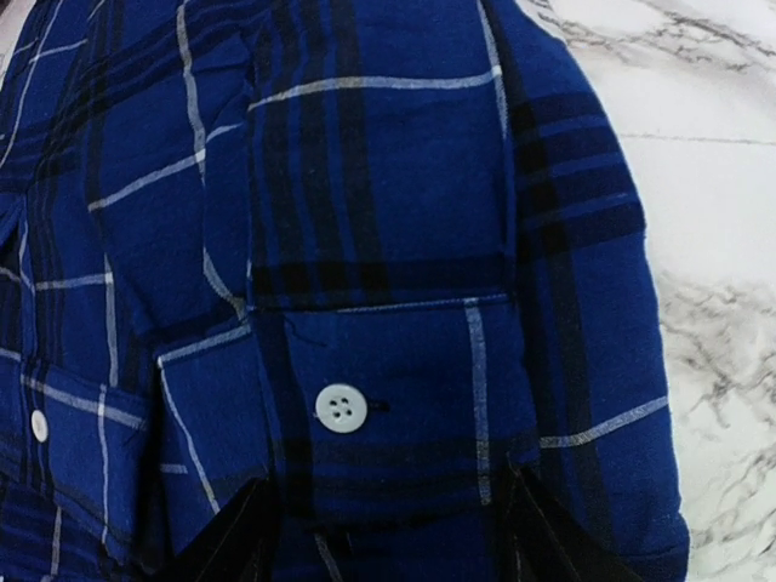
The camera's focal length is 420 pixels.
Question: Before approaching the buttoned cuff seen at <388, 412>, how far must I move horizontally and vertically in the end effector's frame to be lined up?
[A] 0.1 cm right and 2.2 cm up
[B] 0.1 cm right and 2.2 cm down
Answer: [A]

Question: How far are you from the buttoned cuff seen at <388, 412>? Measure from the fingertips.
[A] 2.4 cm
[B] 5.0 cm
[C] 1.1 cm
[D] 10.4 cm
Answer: [A]

